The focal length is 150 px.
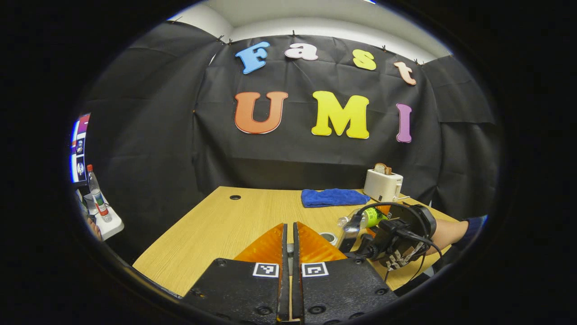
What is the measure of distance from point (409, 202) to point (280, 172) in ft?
2.453

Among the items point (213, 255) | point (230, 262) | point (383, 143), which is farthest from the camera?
point (383, 143)

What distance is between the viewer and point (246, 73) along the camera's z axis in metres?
0.721

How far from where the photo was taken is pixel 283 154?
0.763 m

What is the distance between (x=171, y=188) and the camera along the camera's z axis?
584 mm

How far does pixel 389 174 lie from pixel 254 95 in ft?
2.868

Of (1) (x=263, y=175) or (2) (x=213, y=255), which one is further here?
(1) (x=263, y=175)

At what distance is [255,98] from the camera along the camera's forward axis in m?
0.743

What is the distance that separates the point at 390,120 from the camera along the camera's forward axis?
0.683 meters

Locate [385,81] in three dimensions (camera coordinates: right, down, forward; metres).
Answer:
(0.664, -0.650, 0.651)

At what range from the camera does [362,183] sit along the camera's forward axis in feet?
2.515

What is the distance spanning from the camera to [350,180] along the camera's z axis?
2.516 feet

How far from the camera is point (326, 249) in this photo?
8.9 cm

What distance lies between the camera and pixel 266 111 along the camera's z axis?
29.51 inches

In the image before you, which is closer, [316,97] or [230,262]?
[230,262]

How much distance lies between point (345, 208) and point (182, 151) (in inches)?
35.20

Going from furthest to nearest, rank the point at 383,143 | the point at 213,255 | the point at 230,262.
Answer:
the point at 383,143
the point at 213,255
the point at 230,262

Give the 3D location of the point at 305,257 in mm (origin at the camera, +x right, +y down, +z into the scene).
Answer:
(12, 73, 82)

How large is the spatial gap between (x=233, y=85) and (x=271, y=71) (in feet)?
0.866

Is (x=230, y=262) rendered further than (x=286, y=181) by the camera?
No

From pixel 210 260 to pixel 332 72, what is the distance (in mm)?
1103

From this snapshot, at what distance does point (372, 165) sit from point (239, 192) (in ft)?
2.498

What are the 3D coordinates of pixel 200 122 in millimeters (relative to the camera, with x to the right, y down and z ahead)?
(-526, -297, 710)
